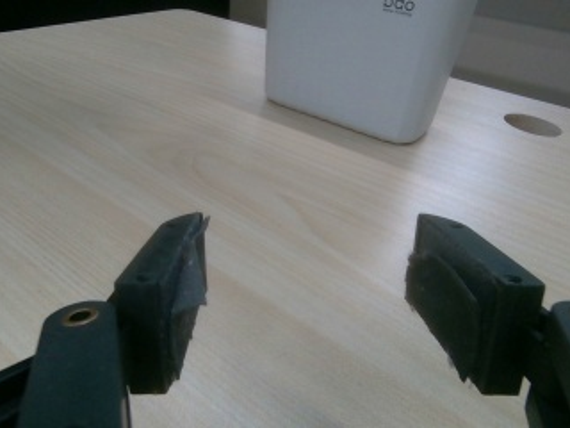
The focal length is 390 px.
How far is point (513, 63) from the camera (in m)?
1.374
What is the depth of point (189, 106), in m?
0.327
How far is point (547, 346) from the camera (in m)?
0.065
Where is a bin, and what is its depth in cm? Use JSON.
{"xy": [360, 61], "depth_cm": 27.7}
